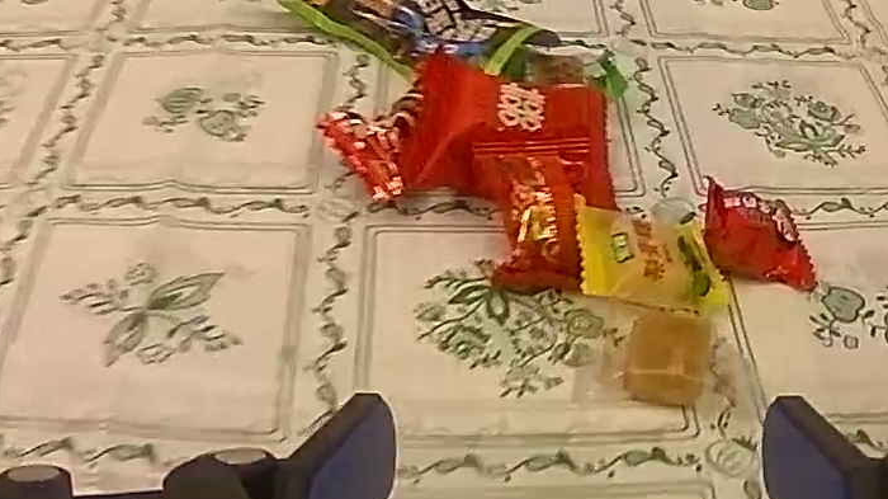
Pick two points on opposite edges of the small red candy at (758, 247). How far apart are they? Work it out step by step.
True span ~ 2.3 cm
Edges: (752, 281), (767, 200)
Span in pixels = sqrt((767 - 752)**2 + (281 - 200)**2) = 82 px
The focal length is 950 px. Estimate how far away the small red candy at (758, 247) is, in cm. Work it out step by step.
Depth = focal length * true span / span in pixels = 950 * 2.3 / 82 = 26.6 cm
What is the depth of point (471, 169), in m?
0.269
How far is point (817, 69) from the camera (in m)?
0.354
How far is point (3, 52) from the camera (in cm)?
31.1
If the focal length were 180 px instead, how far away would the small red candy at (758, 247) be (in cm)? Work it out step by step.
Depth = focal length * true span / span in pixels = 180 * 2.3 / 82 = 5.0 cm
